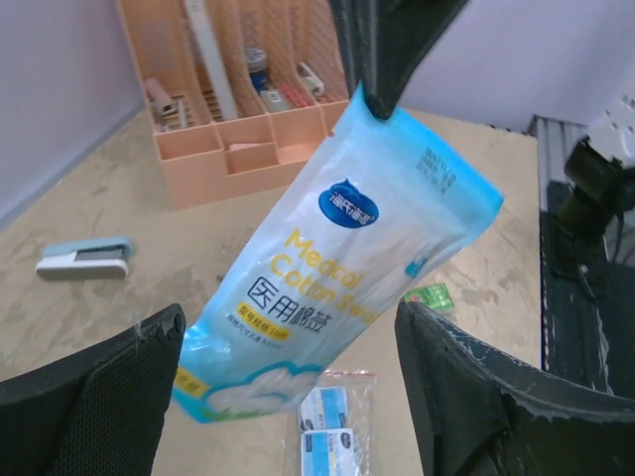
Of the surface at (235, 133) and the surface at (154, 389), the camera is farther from the surface at (235, 133).
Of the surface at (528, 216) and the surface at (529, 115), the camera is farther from the surface at (529, 115).
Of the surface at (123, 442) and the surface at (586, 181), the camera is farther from the surface at (586, 181).
